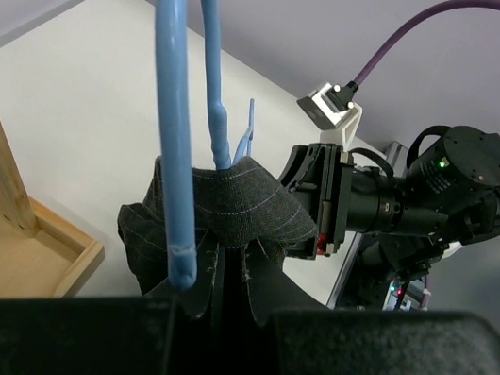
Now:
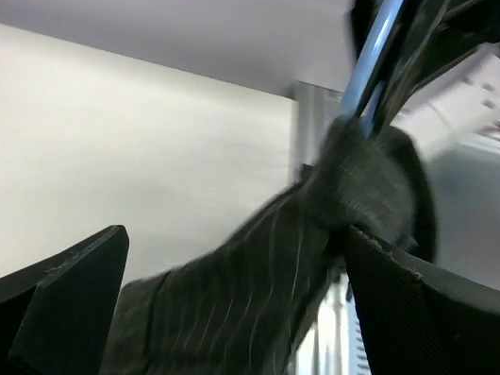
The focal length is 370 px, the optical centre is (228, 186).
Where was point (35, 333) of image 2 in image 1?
on the gripper
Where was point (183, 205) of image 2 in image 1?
hidden
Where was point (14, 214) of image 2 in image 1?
[124, 164]
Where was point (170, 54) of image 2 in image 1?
[282, 75]
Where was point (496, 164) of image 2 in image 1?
out of view
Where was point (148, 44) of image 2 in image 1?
[267, 62]
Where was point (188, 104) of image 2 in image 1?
[285, 123]
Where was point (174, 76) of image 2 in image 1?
[280, 95]
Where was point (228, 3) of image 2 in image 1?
[350, 49]
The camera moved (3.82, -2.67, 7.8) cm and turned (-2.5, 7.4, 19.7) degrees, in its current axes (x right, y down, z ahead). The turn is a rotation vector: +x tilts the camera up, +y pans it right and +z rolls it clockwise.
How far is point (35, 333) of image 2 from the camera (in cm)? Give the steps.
In image 1: it moves with the camera, so can't triangulate
Depth by eye ≈ 8.3 cm
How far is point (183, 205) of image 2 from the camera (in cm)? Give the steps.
In image 1: hidden, so can't triangulate
Depth by eye ≈ 55.1 cm
